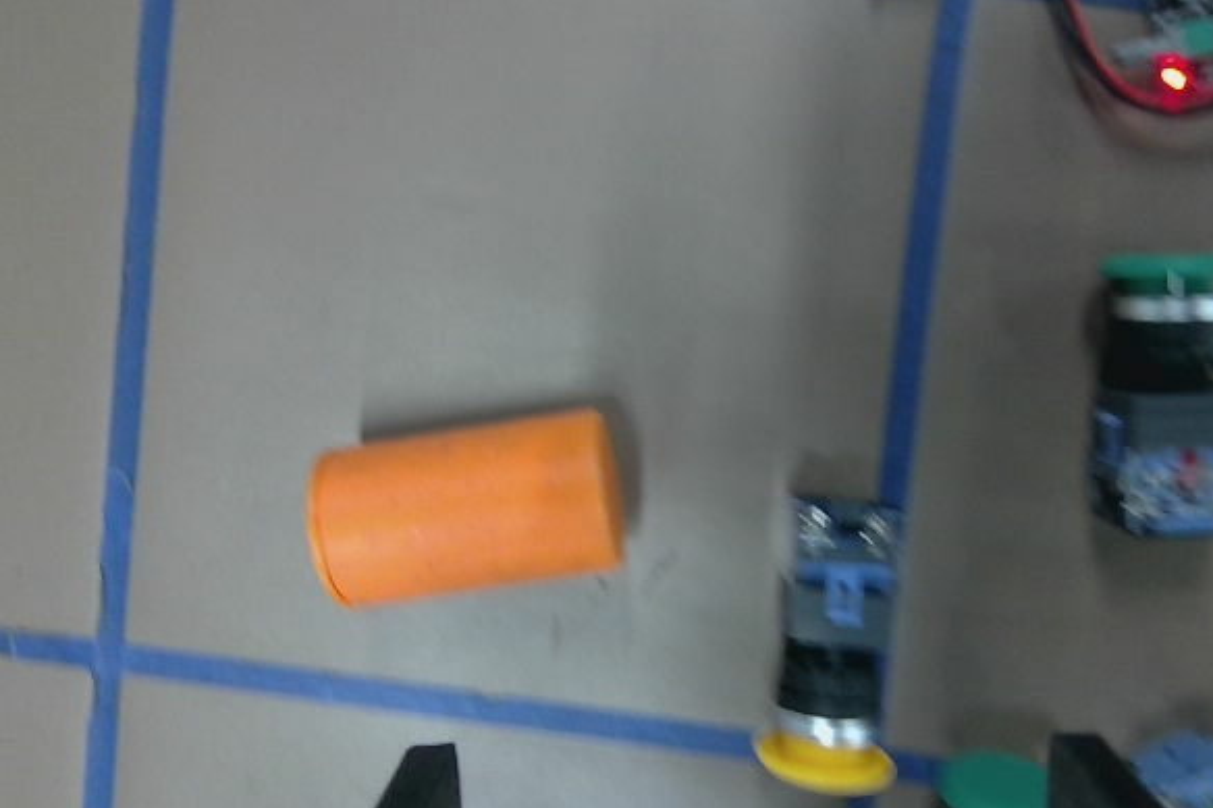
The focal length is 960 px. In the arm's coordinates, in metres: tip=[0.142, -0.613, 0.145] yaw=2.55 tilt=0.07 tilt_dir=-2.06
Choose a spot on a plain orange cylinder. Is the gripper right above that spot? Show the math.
Plain orange cylinder: pixel (514, 501)
Where the gripper would land: (717, 580)
Offset right in the image ≈ -0.054 m
Offset up in the image ≈ 0.032 m
Image right, in the arm's axes = (cos(yaw), sin(yaw)) = (cos(2.55), sin(2.55)) = (-0.830, 0.558)
Image up, in the arm's axes = (-sin(yaw), cos(yaw)) = (-0.558, -0.830)
Move = offset right · image right + offset up · image up = -0.054 · (-0.830, 0.558) + 0.032 · (-0.558, -0.830) = (0.027, -0.057) m
New position = tip + move = (0.142, -0.613) + (0.027, -0.057) = (0.169, -0.670) m
Length of the move = √(0.027² + (-0.057)²) = 0.063 m
Lined up (within 0.02 m)? 0.063 ≥ 0.02, so no
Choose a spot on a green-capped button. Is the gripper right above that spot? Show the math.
Green-capped button: pixel (993, 792)
Where the gripper would land: (717, 580)
Offset right in the image ≈ 0.076 m
Offset up in the image ≈ -0.056 m
Image right, in the arm's axes = (cos(yaw), sin(yaw)) = (cos(2.55), sin(2.55)) = (-0.830, 0.558)
Image up, in the arm's axes = (-sin(yaw), cos(yaw)) = (-0.558, -0.830)
Move = offset right · image right + offset up · image up = 0.076 · (-0.830, 0.558) + (-0.056) · (-0.558, -0.830) = (-0.032, 0.089) m
New position = tip + move = (0.142, -0.613) + (-0.032, 0.089) = (0.110, -0.524) m
Length of the move = √((-0.032)² + 0.089²) = 0.095 m
Lined up (within 0.02 m)? 0.095 ≥ 0.02, so no
